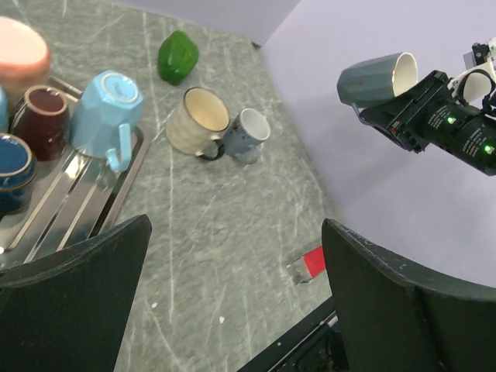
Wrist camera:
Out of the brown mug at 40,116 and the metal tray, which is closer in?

the brown mug

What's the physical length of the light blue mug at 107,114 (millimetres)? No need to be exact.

125 millimeters

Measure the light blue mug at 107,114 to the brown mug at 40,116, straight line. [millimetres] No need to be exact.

71 millimeters

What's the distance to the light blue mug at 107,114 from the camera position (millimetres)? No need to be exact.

378 millimeters

